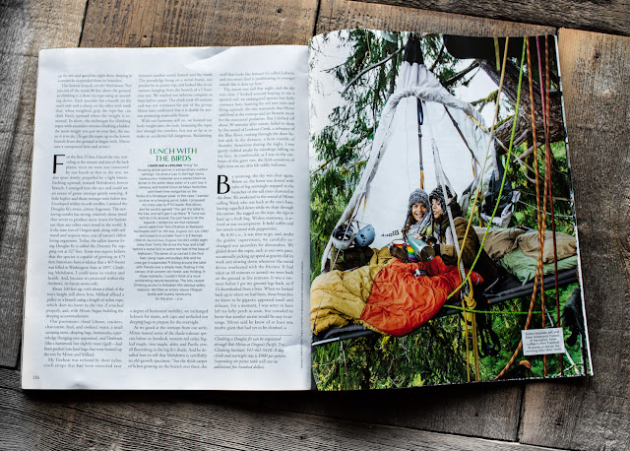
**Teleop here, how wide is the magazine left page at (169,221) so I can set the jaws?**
0.214 meters

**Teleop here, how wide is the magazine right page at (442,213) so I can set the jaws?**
0.198 meters

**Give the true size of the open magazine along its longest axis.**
0.415 meters

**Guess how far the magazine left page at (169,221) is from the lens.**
0.540 meters

